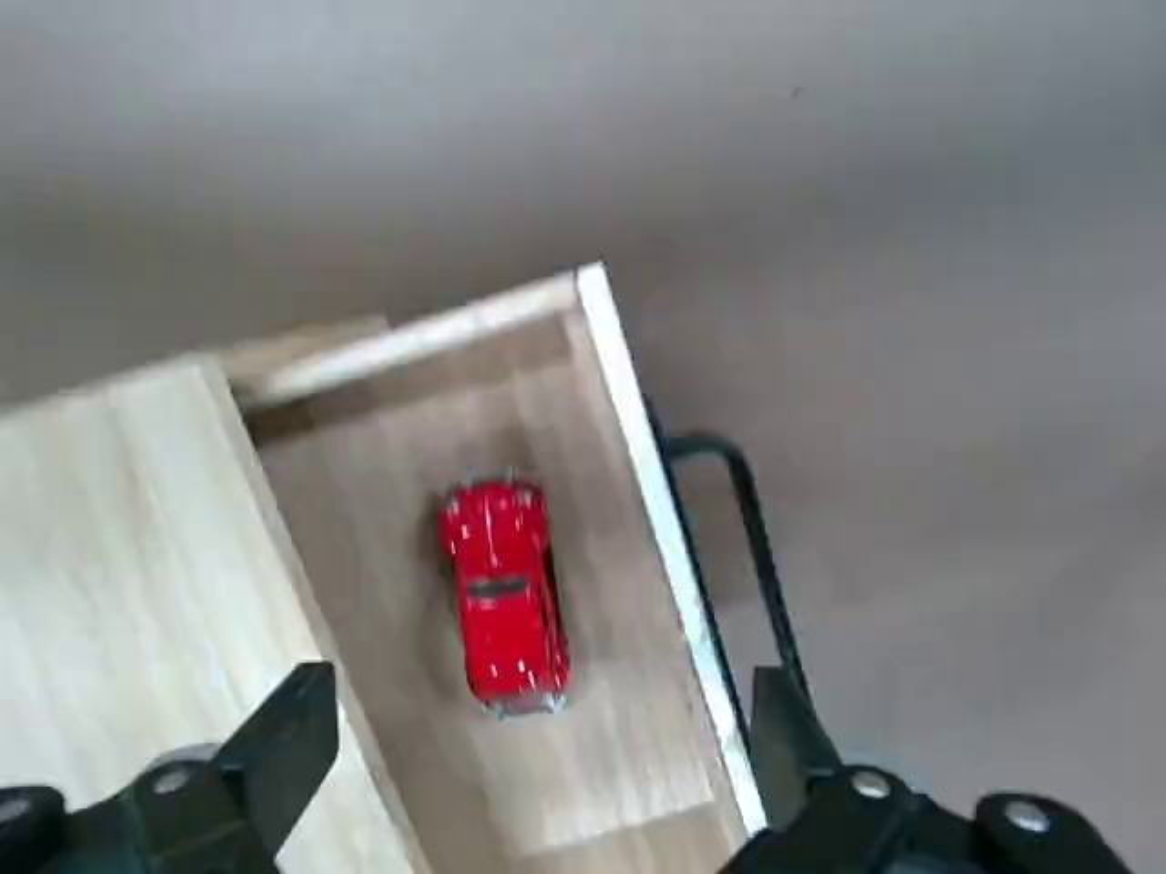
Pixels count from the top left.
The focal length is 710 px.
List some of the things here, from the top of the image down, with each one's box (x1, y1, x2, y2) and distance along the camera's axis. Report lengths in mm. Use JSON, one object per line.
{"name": "wooden drawer box", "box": [0, 266, 760, 874], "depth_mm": 233}
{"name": "red toy car", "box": [441, 479, 568, 716], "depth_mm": 289}

